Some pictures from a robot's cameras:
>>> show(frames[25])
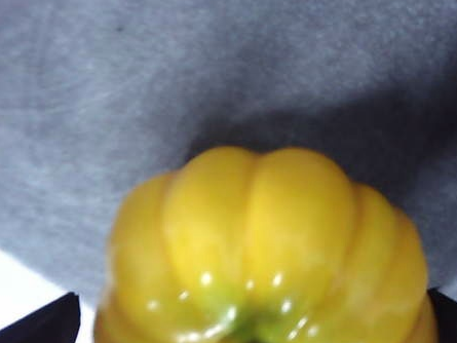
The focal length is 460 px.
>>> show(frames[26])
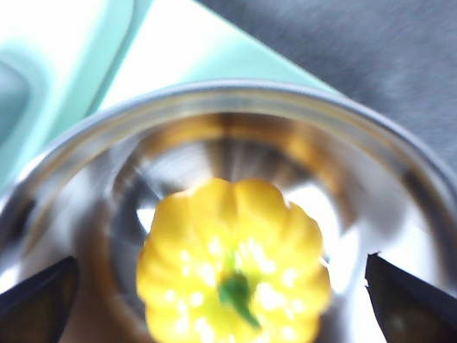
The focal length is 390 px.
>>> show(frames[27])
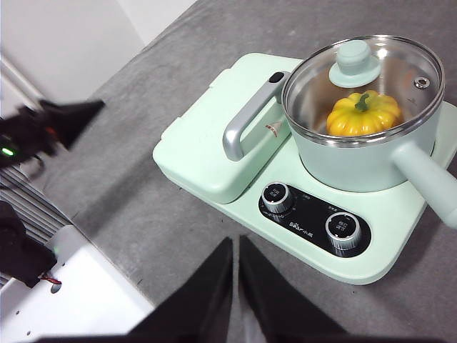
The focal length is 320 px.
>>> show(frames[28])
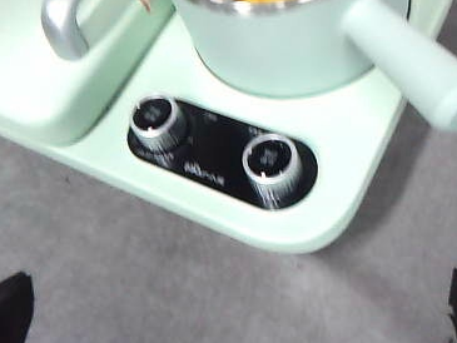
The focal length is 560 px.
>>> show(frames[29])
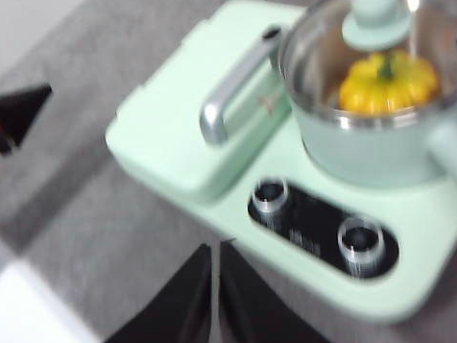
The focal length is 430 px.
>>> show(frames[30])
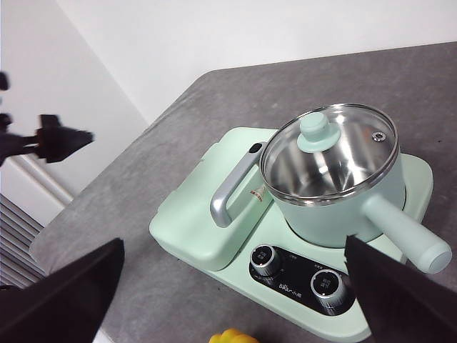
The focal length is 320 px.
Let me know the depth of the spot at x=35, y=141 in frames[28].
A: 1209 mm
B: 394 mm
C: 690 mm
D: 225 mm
B
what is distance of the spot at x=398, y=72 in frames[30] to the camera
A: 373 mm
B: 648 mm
B
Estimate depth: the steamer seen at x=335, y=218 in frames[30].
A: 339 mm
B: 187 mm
A
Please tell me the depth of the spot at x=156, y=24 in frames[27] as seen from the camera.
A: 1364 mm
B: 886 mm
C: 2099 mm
A
